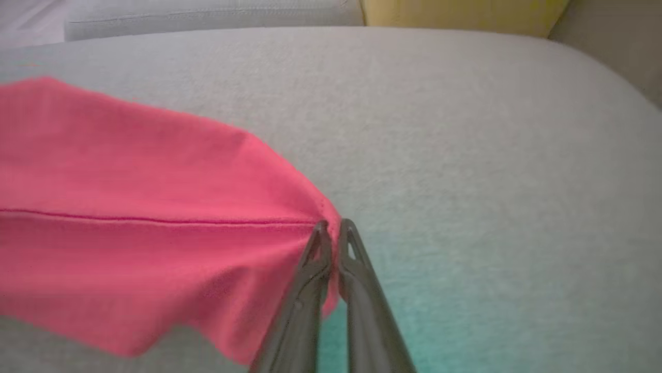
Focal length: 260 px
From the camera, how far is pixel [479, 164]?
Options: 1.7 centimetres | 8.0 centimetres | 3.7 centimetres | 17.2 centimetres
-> 17.2 centimetres
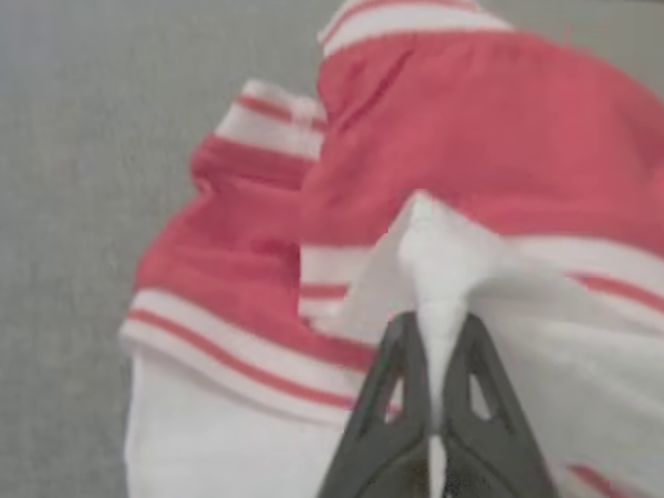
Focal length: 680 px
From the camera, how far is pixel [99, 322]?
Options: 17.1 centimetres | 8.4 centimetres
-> 17.1 centimetres
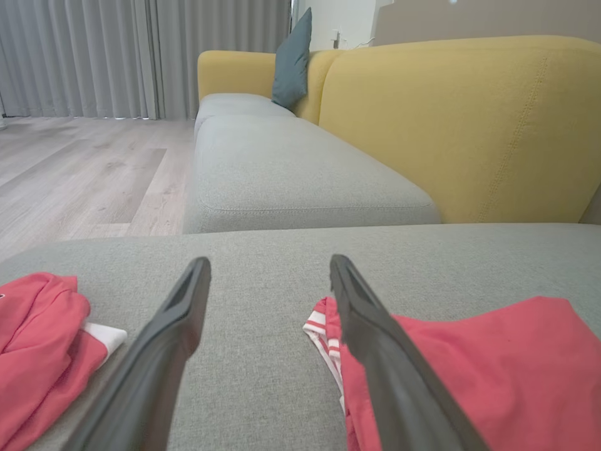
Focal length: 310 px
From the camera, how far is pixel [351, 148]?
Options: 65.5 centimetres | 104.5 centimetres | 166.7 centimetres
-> 104.5 centimetres
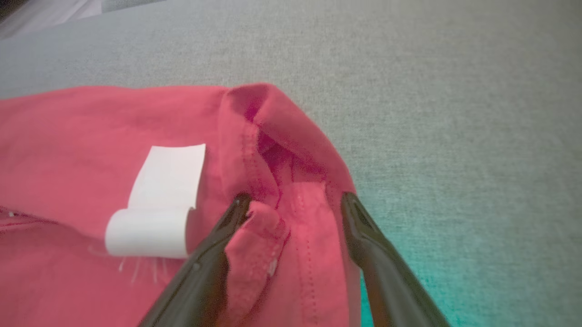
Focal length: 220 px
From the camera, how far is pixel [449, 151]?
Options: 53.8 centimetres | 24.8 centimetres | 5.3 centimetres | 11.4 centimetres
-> 11.4 centimetres
